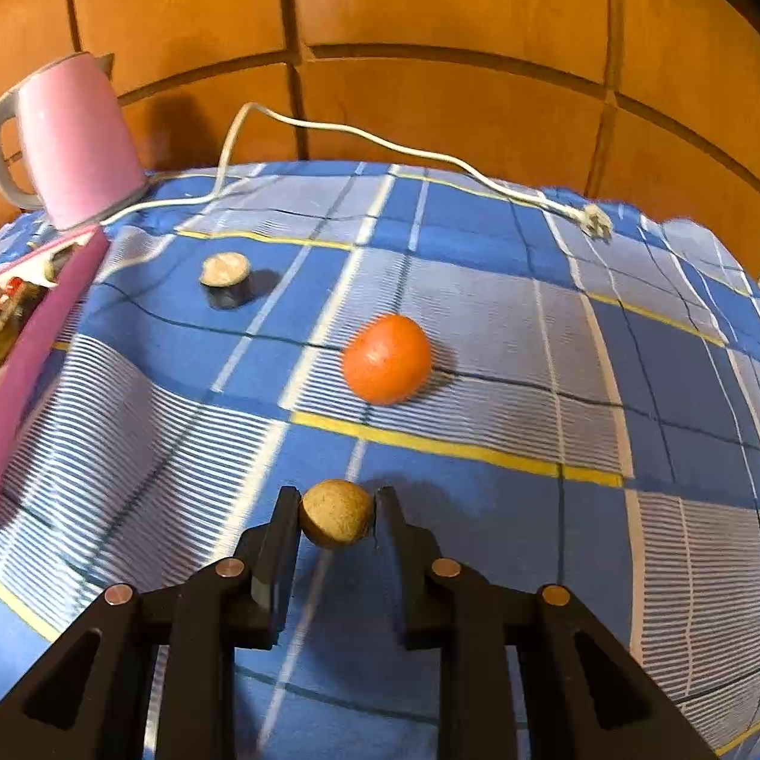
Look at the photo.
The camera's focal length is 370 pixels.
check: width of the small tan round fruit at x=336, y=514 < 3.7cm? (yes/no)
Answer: Yes.
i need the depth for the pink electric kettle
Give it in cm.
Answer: 28.7
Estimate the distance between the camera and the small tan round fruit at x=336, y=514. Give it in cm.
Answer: 10.3
